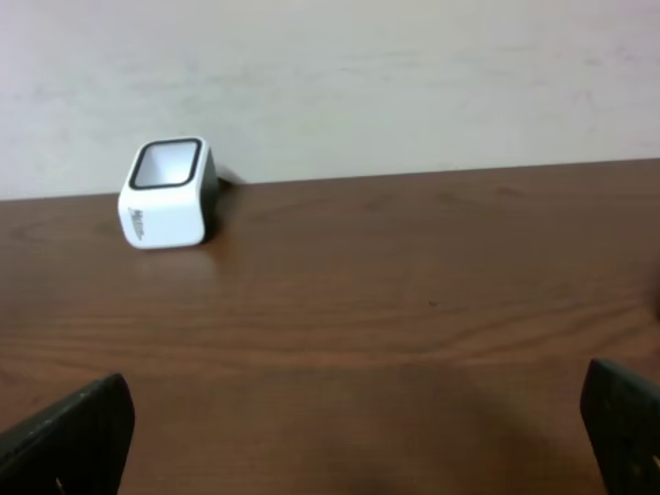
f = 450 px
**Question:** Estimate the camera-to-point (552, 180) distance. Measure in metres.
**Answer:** 0.55

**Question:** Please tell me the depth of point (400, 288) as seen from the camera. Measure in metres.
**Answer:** 0.40

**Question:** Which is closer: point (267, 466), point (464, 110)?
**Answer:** point (267, 466)

